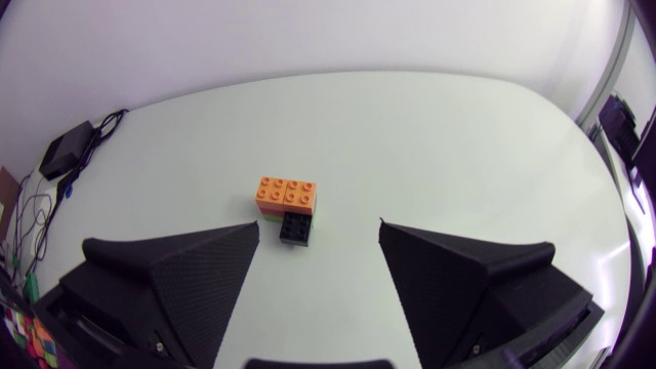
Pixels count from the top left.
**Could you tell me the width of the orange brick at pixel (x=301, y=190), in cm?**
3.2

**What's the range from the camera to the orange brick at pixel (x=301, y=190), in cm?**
25.3

